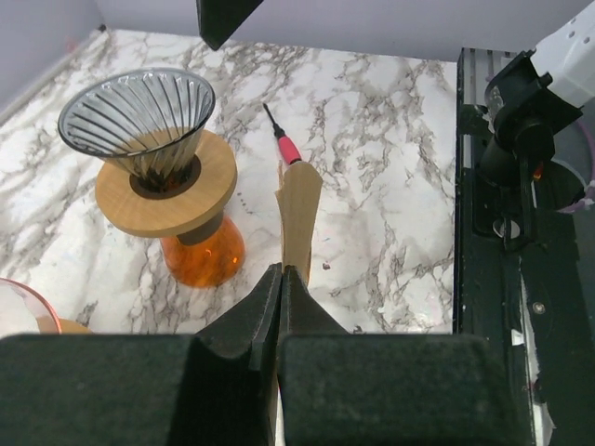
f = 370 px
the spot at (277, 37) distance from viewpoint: 703 mm.
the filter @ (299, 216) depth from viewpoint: 157 mm.
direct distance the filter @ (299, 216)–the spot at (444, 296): 289 mm.
